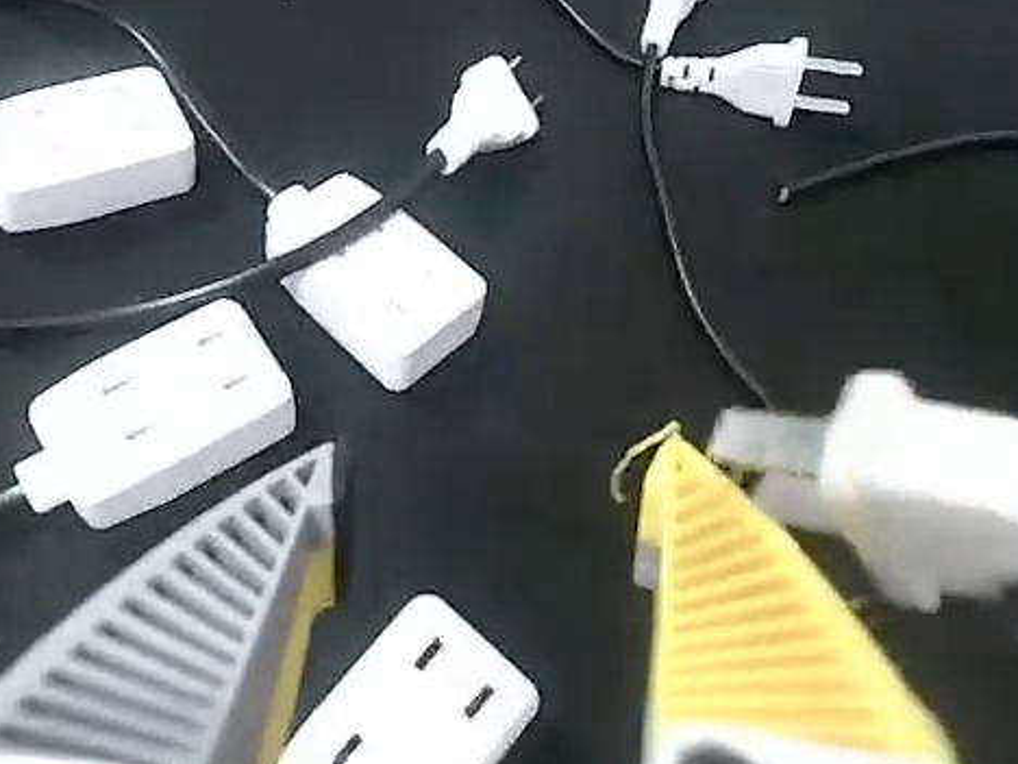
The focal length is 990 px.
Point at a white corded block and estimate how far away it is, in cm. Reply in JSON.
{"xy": [77, 151], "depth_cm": 23.9}
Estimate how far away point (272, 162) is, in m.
0.264
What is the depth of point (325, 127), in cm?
27.2
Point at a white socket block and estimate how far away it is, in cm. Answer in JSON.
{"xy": [401, 303], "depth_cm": 22.5}
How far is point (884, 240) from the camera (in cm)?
27.0
